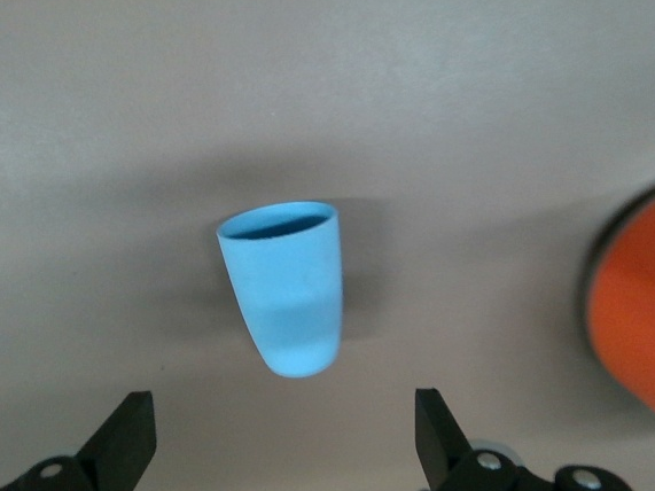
Relative to the camera, the orange can seen at (639, 303) sits at a depth of 0.273 metres.
The range from the camera to the cup seen at (287, 294) is 0.277 metres.
The cup seen at (287, 294) and the orange can seen at (639, 303) are 0.214 metres apart.
The spot at (436, 447) sits 0.124 metres from the camera.
The spot at (78, 158) appears at a camera distance of 0.315 metres.
The camera is separated from the spot at (383, 368) by 0.361 metres.
Between the spot at (29, 417) and the spot at (484, 457), the one lying at greater depth is the spot at (29, 417).
The estimated depth of the spot at (80, 454) from the camera is 0.115 metres.
